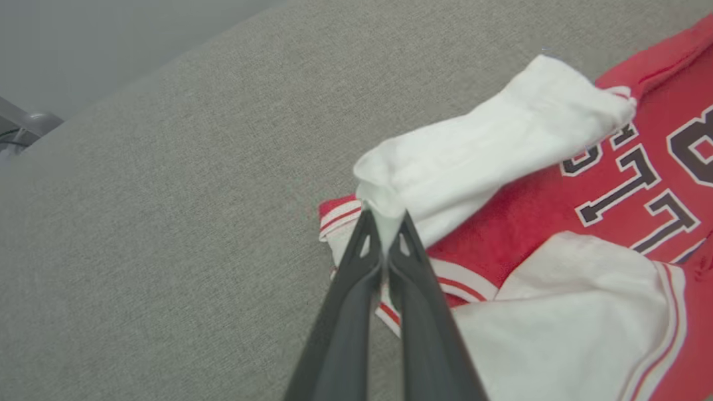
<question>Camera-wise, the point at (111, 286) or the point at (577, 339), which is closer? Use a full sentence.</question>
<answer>Weighing the point at (111, 286) against the point at (577, 339) for camera distance, the nearer is the point at (577, 339).</answer>
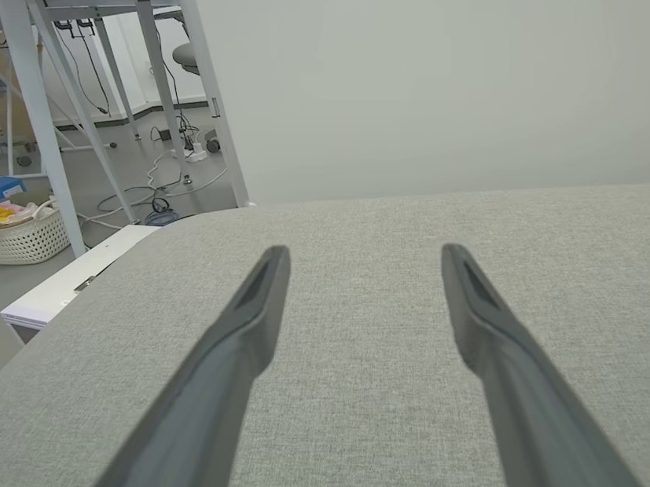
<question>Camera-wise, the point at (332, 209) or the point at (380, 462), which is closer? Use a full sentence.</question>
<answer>Weighing the point at (332, 209) against the point at (380, 462) for camera distance, the nearer is the point at (380, 462).</answer>
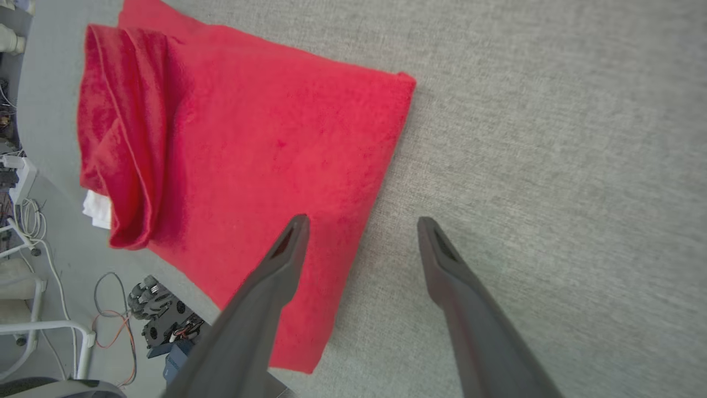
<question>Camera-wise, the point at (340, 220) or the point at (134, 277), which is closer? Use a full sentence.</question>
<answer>Weighing the point at (340, 220) against the point at (134, 277) for camera distance, the nearer is the point at (340, 220).</answer>
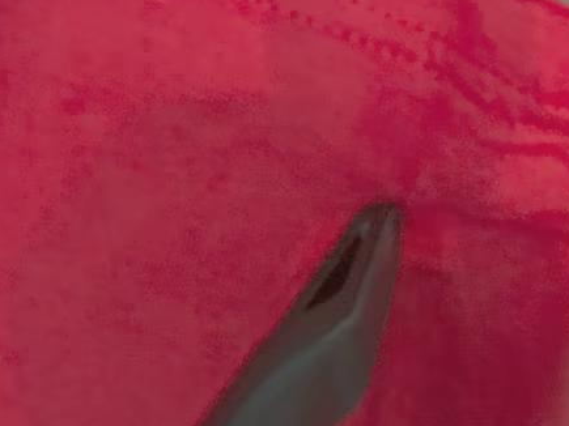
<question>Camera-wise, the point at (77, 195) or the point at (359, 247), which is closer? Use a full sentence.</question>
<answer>Weighing the point at (77, 195) against the point at (359, 247) for camera distance, the nearer is the point at (359, 247).</answer>
